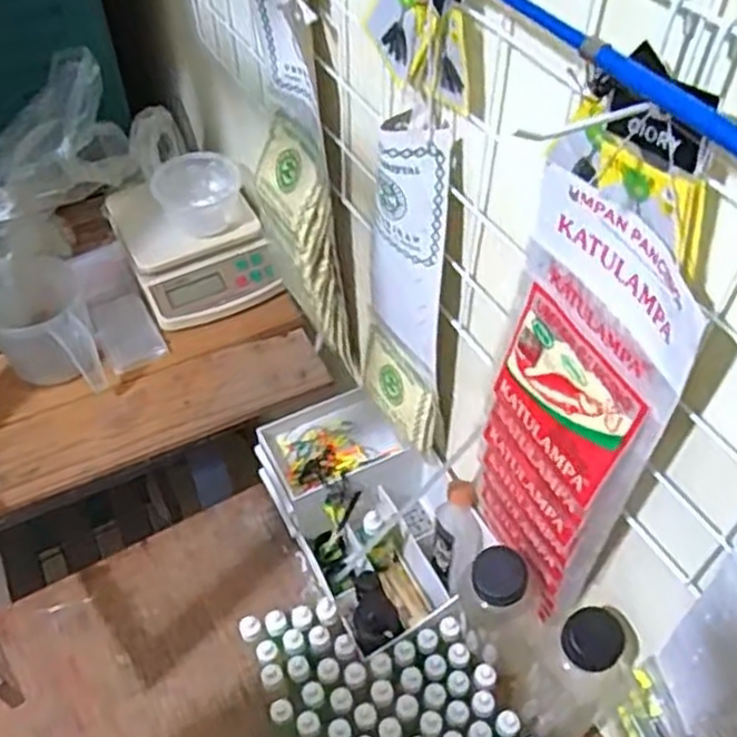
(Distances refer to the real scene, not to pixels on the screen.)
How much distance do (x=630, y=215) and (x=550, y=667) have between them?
38.6 centimetres

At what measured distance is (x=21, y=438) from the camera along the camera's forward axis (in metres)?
0.773

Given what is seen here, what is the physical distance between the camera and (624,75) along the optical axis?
0.309m

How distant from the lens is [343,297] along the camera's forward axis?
752 millimetres

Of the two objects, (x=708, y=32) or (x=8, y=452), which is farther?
(x=8, y=452)

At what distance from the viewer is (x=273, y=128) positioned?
0.687m

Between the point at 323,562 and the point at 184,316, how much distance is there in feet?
0.991

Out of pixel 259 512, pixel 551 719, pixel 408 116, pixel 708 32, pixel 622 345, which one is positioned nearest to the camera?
pixel 708 32

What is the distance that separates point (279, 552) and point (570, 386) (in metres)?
0.427

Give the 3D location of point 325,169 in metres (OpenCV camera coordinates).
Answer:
(-0.035, -0.162, 0.639)

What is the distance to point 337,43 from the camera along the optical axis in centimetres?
57.3

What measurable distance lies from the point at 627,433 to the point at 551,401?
5.6 cm

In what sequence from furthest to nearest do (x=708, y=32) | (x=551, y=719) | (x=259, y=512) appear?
(x=259, y=512) > (x=551, y=719) > (x=708, y=32)

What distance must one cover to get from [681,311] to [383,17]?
10.19 inches

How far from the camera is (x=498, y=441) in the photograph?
1.792ft

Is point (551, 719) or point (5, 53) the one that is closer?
point (551, 719)

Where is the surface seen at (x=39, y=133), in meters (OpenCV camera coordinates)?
(-0.353, -0.253, 0.839)

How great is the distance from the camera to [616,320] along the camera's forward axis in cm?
39.4

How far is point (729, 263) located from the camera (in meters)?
0.353

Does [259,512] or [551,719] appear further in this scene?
[259,512]

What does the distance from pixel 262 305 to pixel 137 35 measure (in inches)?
14.88

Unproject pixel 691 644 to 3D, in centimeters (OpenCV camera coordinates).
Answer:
(18.5, 15.7, 44.6)

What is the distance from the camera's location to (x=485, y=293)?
1.801 ft
